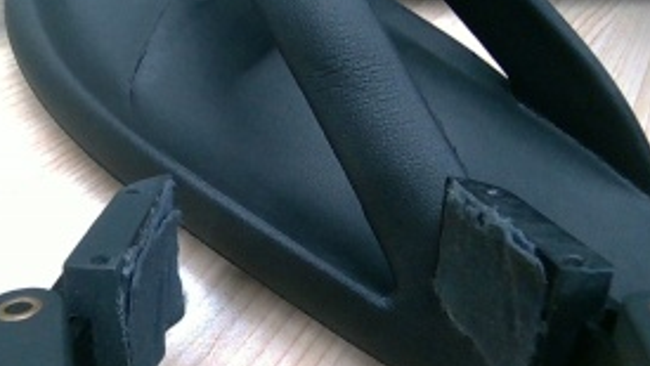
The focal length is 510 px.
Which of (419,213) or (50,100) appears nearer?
(419,213)

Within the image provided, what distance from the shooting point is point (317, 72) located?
0.12m

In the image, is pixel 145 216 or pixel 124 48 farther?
pixel 124 48

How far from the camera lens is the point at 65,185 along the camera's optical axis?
0.463ft

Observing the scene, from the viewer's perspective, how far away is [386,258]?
0.395 ft

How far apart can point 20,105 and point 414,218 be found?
0.411 ft

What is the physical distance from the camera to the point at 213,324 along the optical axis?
13.6 cm

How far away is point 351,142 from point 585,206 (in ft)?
0.27

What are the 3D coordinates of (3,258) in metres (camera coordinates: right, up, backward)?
(-0.086, -0.020, -0.126)

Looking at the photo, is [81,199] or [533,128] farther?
[533,128]

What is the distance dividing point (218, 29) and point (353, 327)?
104 mm

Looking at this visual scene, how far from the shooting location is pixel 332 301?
133 mm

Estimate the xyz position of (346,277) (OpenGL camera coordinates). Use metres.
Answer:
(0.005, -0.024, -0.130)

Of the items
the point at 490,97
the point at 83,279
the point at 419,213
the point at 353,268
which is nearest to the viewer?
the point at 83,279

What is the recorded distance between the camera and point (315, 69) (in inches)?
4.82

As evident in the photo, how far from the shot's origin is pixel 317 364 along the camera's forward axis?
0.14 meters

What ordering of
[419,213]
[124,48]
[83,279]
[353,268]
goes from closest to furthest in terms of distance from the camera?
[83,279]
[419,213]
[353,268]
[124,48]

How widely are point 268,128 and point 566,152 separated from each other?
94 mm

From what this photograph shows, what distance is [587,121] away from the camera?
0.17 meters

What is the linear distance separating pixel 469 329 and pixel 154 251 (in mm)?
56

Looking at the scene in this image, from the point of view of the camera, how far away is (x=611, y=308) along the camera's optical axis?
7.4 cm

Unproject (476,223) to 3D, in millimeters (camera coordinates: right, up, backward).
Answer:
(25, -7, -89)

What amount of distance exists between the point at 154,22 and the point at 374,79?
0.09 m
